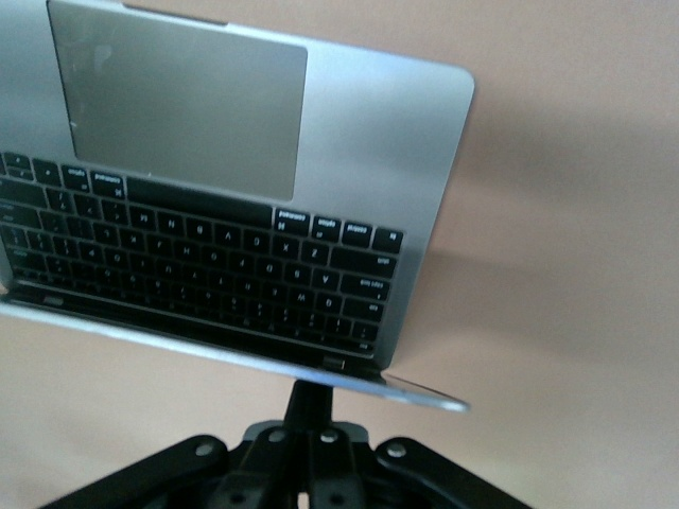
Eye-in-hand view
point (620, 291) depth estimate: 10.1 inches
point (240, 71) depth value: 8.3 inches
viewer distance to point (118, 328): 12.1 inches
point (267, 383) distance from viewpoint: 13.3 inches
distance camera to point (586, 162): 8.7 inches
